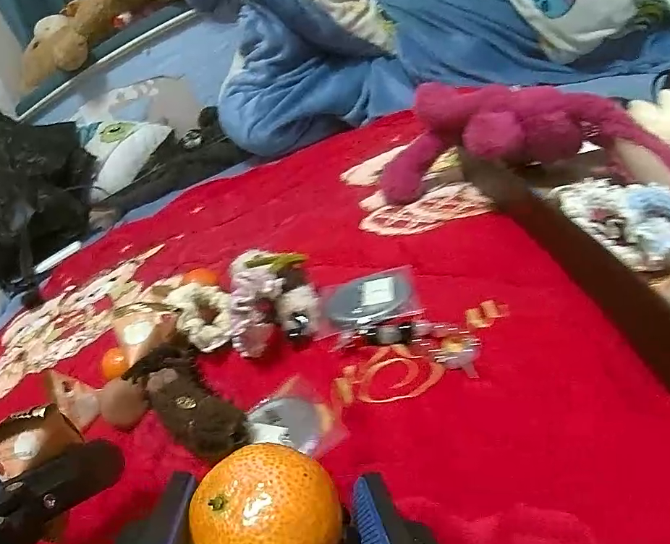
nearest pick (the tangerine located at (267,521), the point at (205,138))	the tangerine located at (267,521)
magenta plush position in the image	(494,131)
